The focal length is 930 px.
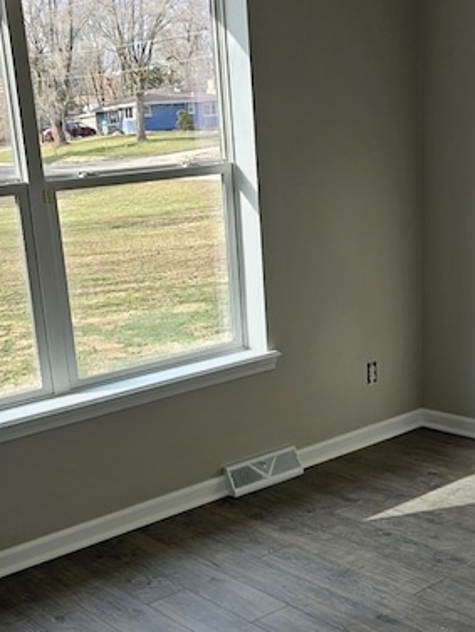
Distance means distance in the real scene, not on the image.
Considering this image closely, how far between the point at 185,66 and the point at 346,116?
2.68ft

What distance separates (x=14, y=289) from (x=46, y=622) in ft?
4.04

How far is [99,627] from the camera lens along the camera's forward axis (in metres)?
2.91

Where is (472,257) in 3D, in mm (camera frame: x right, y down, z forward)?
(1117, -268, 4514)

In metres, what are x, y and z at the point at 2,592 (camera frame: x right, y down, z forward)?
(-0.84, 0.99, 3.21)

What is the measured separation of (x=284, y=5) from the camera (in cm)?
404

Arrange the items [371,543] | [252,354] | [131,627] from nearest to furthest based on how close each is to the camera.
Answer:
1. [131,627]
2. [371,543]
3. [252,354]

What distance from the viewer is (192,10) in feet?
12.9

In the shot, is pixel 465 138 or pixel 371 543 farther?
pixel 465 138

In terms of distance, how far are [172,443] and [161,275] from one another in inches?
27.5

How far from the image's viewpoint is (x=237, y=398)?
13.2 ft

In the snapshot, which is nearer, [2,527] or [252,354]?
[2,527]

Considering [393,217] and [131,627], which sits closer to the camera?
[131,627]

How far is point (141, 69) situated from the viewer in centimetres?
379

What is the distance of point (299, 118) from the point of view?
13.6 ft

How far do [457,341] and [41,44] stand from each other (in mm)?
2403

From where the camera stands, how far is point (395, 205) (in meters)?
4.60

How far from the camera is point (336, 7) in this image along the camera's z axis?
4.24 meters

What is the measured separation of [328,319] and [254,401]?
57cm

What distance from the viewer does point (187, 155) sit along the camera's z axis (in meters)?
3.97

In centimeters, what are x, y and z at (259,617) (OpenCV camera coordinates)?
(7, 98, 292)

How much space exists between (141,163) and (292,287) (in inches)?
34.6

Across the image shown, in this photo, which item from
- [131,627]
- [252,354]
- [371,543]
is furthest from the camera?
[252,354]
